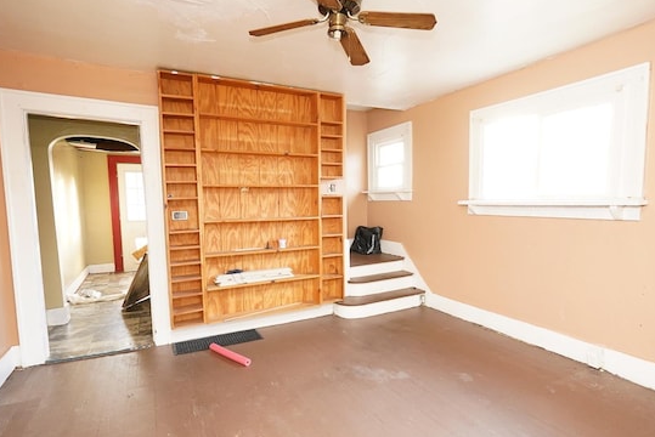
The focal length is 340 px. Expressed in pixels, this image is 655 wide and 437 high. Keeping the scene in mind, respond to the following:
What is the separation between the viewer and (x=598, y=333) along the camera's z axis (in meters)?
2.63

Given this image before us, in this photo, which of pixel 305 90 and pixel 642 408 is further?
pixel 305 90

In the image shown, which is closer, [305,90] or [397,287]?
[305,90]

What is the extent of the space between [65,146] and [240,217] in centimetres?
415

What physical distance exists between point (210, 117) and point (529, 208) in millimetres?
3164

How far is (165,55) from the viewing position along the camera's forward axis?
2.83m

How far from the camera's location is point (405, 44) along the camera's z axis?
2.64 m

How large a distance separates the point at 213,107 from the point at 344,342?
2.68 meters

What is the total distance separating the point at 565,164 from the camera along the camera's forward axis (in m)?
2.84

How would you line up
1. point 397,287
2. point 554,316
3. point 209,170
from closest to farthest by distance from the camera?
point 554,316
point 209,170
point 397,287

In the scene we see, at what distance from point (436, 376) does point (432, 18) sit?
240cm

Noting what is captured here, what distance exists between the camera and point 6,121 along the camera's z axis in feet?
8.98

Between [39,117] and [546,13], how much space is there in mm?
4820

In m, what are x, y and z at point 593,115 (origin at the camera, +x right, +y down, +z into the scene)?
(2.08, -0.80, 2.65)

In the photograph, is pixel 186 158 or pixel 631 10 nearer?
pixel 631 10

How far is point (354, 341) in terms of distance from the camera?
3.25 m

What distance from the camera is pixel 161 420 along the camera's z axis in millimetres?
2092

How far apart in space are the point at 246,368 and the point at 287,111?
2.68 meters

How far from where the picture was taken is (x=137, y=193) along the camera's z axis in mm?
7024

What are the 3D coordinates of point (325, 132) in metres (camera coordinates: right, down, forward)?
(-0.03, -1.02, 4.11)

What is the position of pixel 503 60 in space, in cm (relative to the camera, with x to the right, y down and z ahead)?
(151, -135, 295)

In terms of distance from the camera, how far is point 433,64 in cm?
306

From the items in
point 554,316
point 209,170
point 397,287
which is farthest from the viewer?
point 397,287
